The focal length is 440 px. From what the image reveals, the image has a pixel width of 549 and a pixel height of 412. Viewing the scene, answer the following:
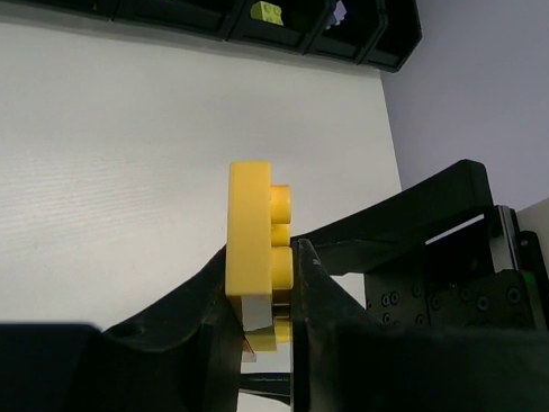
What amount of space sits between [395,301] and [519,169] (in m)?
0.539

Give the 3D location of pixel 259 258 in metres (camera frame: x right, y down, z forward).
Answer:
(-0.003, 0.011, 0.094)

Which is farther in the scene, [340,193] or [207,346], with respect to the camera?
[340,193]

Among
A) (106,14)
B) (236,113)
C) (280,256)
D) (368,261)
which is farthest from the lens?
(236,113)

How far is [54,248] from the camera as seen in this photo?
32.6 centimetres

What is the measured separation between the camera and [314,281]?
0.103 meters

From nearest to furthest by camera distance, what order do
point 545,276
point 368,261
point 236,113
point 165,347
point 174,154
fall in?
point 165,347
point 545,276
point 368,261
point 174,154
point 236,113

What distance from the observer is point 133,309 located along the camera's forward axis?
0.367m

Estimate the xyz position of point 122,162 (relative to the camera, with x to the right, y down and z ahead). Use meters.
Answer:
(-0.128, -0.037, 0.371)

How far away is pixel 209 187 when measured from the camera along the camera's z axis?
43.6cm

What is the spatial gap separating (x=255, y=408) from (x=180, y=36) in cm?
38.0

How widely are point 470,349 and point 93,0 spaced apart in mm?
372

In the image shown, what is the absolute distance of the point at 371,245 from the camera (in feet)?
0.640

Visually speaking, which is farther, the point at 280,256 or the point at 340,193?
the point at 340,193

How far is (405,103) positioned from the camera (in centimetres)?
73.9

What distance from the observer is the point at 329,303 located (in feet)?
0.295

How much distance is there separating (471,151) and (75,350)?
0.735m

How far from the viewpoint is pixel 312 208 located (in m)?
0.551

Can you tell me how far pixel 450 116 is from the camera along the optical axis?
697mm

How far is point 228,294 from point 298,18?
473 millimetres

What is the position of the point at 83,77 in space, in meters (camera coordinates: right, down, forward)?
(-0.154, -0.104, 0.353)

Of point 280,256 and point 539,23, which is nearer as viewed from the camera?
point 280,256

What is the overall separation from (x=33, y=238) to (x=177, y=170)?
137 mm
